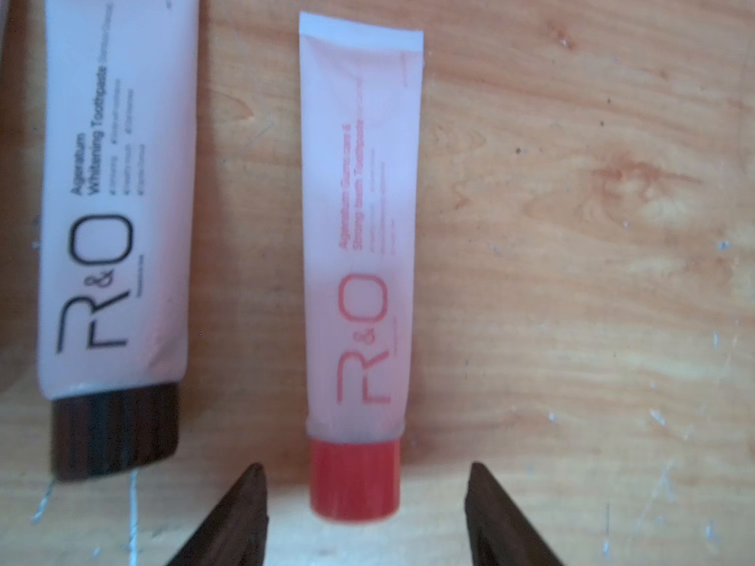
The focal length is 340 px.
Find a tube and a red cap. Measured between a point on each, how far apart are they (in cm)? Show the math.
Tube: pixel (361, 63), depth ≈ 12.7 cm
Red cap: pixel (354, 471), depth ≈ 9.1 cm
Gap across the image ≈ 12.6 cm
Depth gap = 12.7 - 9.1 = 3.6 cm
Straight-line distance = sqrt(gap across the image^2 + depth gap^2) = sqrt(12.6^2 + 3.6^2) = 13.1 cm
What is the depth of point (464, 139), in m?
0.140
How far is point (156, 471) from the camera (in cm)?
10.5
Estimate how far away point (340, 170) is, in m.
0.109
